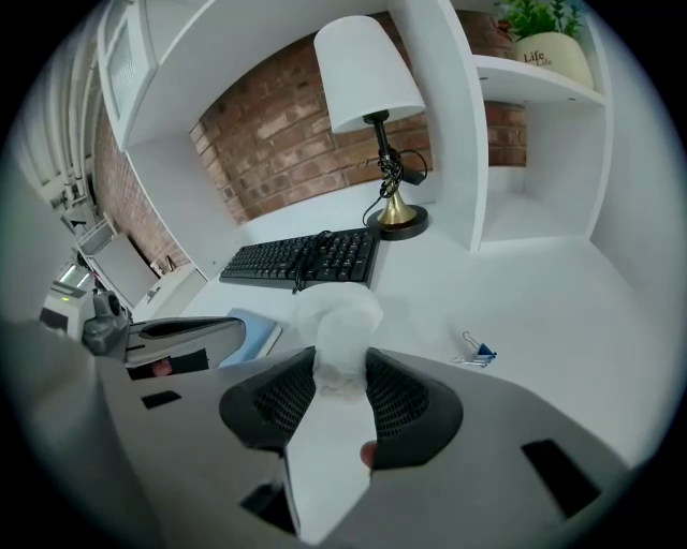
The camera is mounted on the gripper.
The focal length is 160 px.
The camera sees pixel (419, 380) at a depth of 2.5 inches.
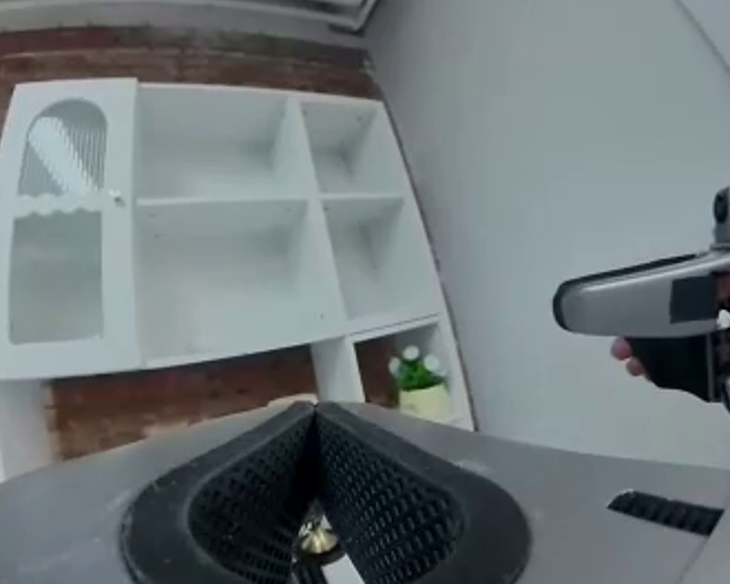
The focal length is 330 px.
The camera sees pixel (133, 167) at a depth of 21.5 inches.
